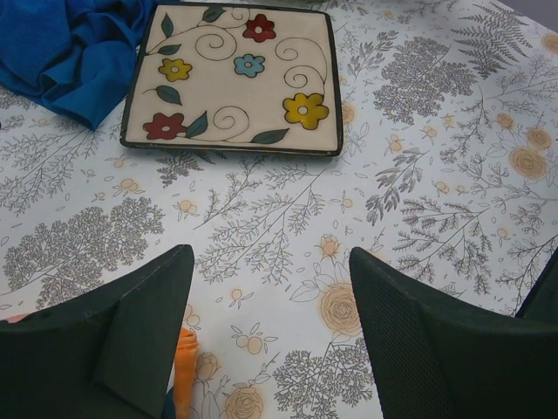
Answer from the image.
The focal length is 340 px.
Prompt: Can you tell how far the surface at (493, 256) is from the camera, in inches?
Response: 12.1 in.

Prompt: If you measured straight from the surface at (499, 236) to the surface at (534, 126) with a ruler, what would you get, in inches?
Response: 6.2 in.

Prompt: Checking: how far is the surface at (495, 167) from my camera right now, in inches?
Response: 13.9 in.

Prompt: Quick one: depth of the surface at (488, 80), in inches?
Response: 16.0 in.

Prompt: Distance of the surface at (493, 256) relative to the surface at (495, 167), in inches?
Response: 4.0 in.

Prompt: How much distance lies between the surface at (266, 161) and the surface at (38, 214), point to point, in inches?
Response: 8.3 in.

